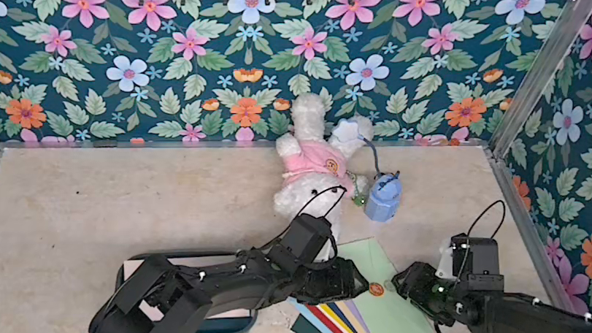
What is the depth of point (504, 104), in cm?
117.9
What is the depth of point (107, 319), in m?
0.594
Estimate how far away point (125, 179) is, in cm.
116.8
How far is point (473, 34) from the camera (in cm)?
105.0
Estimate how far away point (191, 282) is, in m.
0.613
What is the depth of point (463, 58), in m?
1.087
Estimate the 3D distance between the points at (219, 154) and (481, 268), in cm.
61.5
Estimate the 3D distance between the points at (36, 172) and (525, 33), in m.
1.043
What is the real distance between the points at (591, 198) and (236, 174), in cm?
67.1
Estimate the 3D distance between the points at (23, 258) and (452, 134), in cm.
98.7
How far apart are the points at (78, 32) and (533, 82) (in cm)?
92.6
